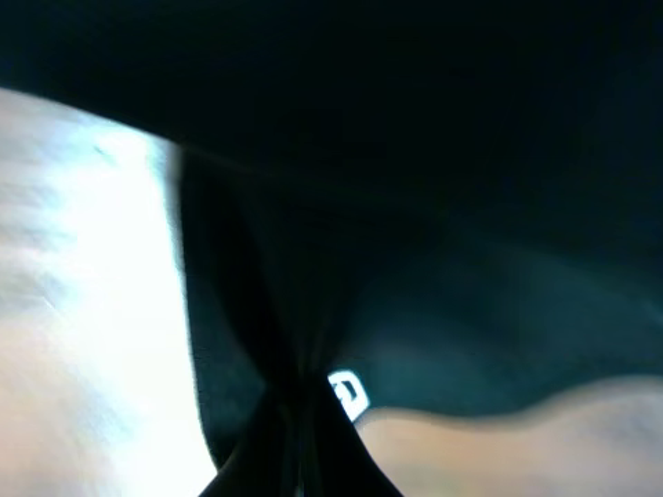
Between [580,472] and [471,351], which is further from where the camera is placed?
[580,472]

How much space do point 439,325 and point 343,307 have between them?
0.025m

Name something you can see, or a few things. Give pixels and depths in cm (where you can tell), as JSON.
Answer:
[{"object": "cloth", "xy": [437, 164], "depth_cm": 9.6}, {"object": "small white logo", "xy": [348, 394]}]

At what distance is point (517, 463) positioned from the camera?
0.463 feet

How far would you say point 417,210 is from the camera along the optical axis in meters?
0.099

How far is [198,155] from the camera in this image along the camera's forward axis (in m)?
0.085

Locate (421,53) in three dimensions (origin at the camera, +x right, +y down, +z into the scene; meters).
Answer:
(0.017, -0.037, 0.085)

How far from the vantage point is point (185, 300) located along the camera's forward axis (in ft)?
0.321

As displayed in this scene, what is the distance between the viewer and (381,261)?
0.339 feet

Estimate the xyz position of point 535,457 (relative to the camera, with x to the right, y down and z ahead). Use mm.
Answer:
(61, 63, 141)

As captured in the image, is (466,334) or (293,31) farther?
(466,334)

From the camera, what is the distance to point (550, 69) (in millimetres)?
91

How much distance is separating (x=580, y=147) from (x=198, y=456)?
124 mm

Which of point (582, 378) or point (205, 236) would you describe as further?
point (582, 378)

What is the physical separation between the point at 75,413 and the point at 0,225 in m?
0.056

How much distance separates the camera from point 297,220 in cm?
9.6

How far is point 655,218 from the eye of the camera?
0.352 ft

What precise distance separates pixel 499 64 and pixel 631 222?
0.050 m
